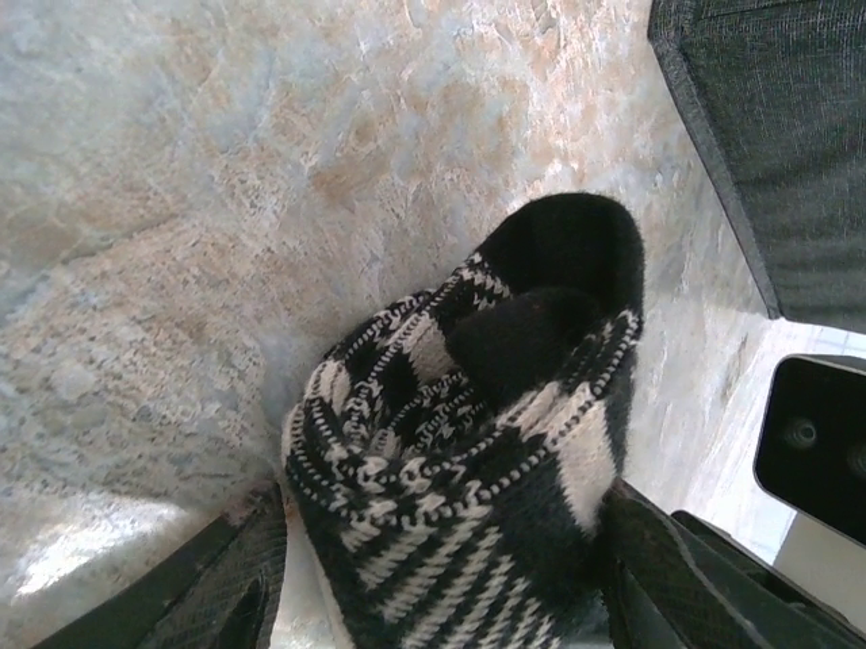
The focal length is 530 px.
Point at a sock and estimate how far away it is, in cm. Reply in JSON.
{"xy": [425, 517], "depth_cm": 6.7}
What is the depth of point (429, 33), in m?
0.097
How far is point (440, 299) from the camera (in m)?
0.099
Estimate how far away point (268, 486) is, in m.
0.089
